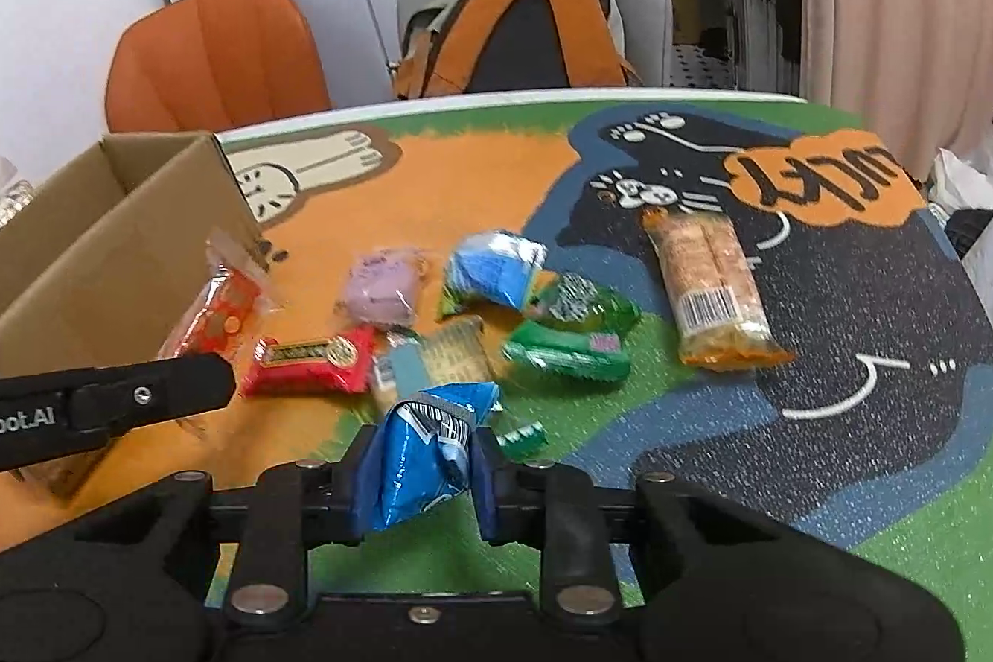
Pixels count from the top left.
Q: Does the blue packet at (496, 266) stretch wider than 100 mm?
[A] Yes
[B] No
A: [B]
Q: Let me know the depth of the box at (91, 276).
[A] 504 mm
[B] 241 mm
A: [B]
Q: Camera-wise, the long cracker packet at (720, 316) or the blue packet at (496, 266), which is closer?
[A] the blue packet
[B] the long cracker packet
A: [B]
